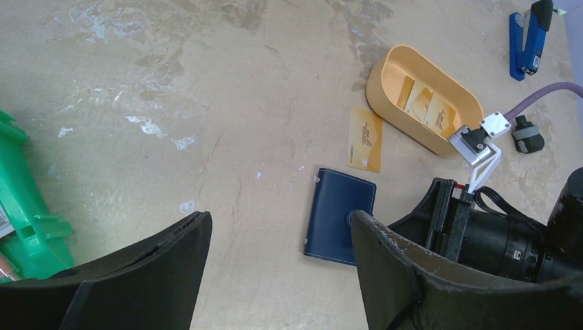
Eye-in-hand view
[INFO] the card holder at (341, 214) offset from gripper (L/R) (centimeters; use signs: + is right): 6
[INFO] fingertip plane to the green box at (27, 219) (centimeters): 2
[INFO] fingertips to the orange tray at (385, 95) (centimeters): 28
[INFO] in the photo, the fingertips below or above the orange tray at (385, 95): below
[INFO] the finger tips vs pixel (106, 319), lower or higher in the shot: higher
